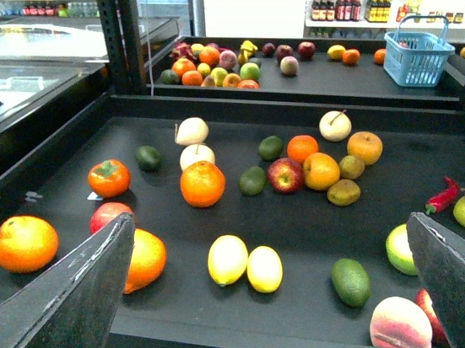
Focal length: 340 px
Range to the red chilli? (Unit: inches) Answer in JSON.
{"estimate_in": 27.5}
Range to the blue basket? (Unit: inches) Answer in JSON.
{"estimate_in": 50.5}
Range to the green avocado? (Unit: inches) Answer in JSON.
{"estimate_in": 20.2}
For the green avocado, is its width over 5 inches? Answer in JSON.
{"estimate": false}
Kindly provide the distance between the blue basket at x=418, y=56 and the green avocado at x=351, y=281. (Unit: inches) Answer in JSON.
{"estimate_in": 42.5}
